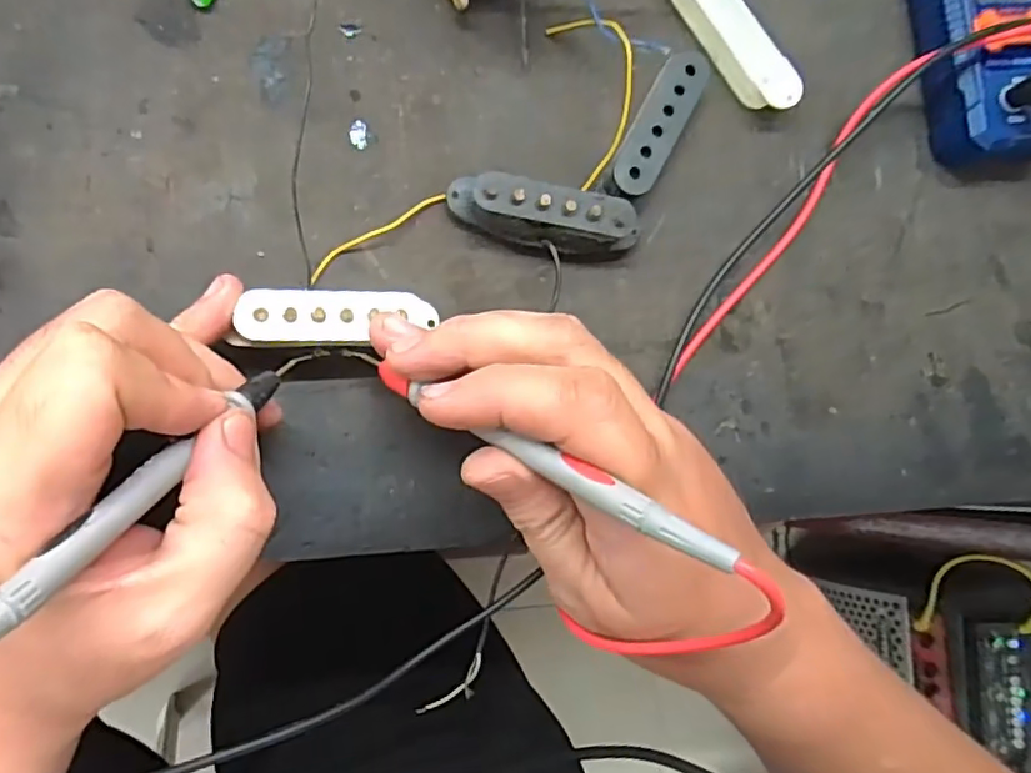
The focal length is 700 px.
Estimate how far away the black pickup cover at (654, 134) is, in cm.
29.2
